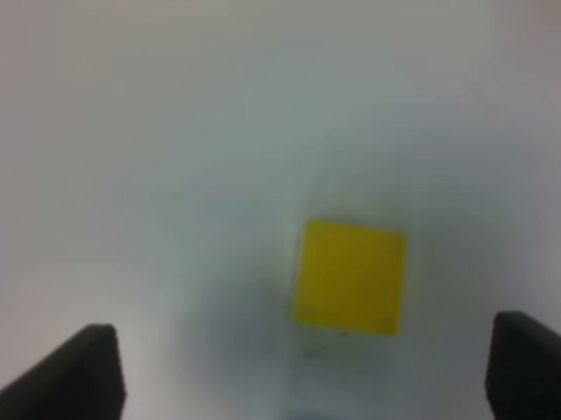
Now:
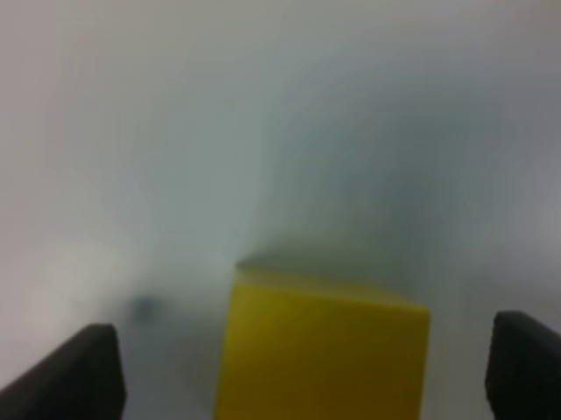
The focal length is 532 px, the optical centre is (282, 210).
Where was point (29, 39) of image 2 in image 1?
[185, 104]
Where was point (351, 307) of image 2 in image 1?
[367, 231]
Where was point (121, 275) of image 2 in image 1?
[235, 233]
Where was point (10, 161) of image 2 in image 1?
[175, 170]
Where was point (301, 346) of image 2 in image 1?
[343, 249]
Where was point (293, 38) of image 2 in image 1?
[330, 102]
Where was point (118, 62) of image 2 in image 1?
[233, 116]
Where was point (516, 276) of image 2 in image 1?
[465, 236]
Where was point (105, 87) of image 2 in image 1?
[226, 129]
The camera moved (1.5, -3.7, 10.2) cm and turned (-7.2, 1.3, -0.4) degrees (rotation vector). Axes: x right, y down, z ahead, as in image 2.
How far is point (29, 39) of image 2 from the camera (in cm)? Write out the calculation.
In image 1: (185, 104)
Lens distortion: small
Corrected for the turn = (185, 104) rotated by (7.2, -1.3, 0.4) degrees = (170, 31)
Parallax in x = 170 − 29 = 141 px
Pixels from centre = 170 − 282 = -112 px
Depth = (focal length × move right − pixels from centre × move ahead) / parallax = (532 × 1.5 − (-112) × 10.2) / 141 = (798 − (-1142.4)) / 141 = 1940.4 / 141 = 13.8 cm
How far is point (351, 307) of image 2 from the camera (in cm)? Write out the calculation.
In image 1: (367, 231)
Lens distortion: small
Corrected for the turn = (367, 231) rotated by (7.2, -1.3, 0.4) degrees = (355, 165)
Parallax in y = 165 − 307 = -142 px
Pixels from centre = 165 − 210 = -45 px
Depth = (focal length × move down − pixels from centre × move ahead) / parallax = (532 × (-3.7) − (-45) × 10.2) / (-142) = (-1968.4 − (-459)) / (-142) = -1509.4 / (-142) = 10.6 cm
